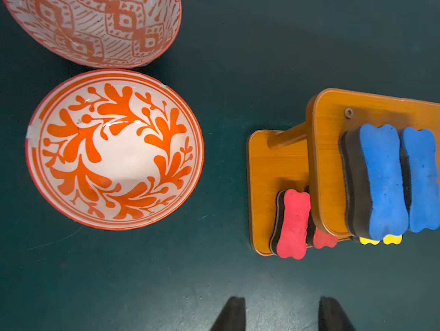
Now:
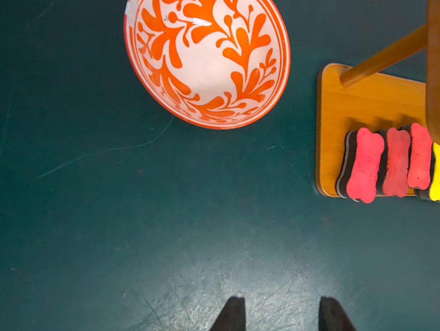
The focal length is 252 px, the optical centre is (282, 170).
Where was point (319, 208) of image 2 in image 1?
[256, 267]
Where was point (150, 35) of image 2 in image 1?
[61, 143]
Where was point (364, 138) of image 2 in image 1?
[291, 199]
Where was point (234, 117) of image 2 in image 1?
[153, 207]
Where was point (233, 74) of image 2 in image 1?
[156, 158]
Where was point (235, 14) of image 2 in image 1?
[152, 106]
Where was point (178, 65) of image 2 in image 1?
[97, 159]
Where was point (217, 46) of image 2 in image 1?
[138, 134]
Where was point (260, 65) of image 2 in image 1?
[181, 149]
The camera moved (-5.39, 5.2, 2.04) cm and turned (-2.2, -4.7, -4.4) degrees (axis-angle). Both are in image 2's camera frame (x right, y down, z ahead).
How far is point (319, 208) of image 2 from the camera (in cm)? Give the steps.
Match in image 1: (256, 267)
Lens distortion: small, but non-square pixels can throw off triangulation
Estimated depth: about 27.3 cm
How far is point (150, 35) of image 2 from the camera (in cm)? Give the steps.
Match in image 1: (61, 143)
Lens distortion: small, but non-square pixels can throw off triangulation
Estimated depth: about 18.2 cm
